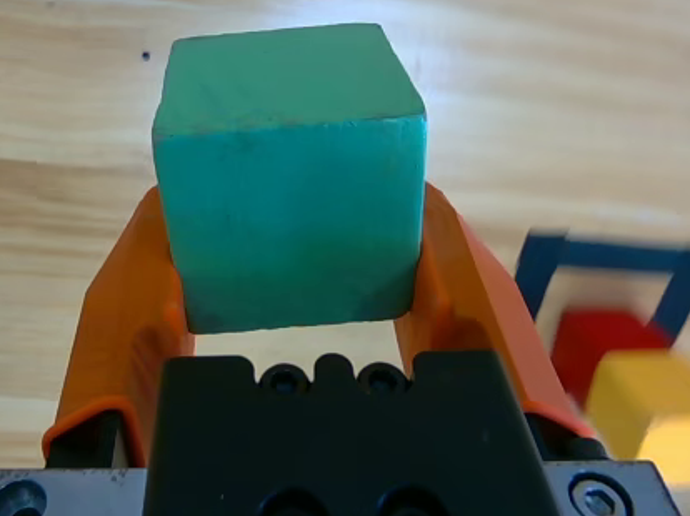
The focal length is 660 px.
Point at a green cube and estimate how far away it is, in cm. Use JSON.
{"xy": [292, 180], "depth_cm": 10.0}
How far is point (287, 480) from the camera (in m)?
0.066
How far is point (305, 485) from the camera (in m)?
0.065
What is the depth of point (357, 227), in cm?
10.5
